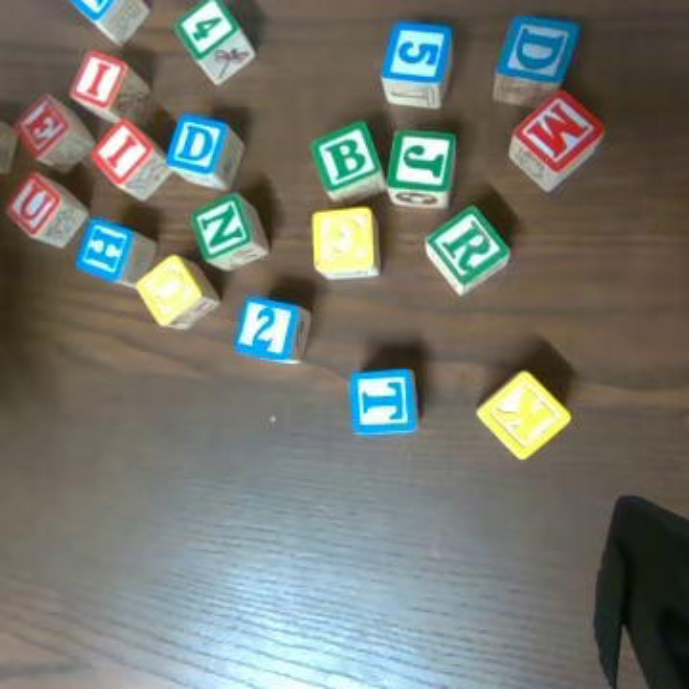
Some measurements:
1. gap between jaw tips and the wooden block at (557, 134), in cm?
27.1
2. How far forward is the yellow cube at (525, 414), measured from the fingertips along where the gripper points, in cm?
17.4
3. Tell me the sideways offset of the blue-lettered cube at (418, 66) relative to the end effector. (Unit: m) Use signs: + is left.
-0.072
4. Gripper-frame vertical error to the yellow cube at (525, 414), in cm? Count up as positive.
-7.7
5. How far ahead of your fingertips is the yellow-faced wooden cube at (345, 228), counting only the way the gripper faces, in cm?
23.9
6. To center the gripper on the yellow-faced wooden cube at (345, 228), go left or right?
right
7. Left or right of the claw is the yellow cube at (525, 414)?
right
